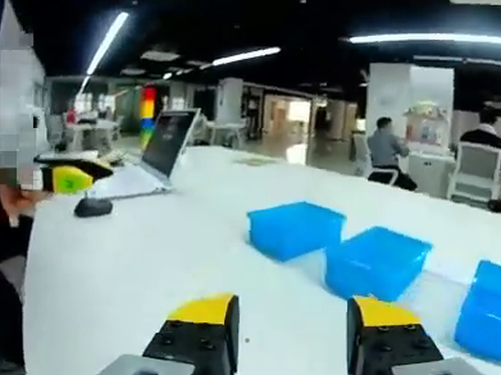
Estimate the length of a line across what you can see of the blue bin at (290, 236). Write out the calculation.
True size ≈ 18.7 cm
Edges: (250, 240), (345, 219)
Apparent size = √((345 − 250)² + (240 − 219)²) = 97 px
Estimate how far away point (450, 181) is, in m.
2.247
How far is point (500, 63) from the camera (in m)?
3.529
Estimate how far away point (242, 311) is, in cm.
30.2
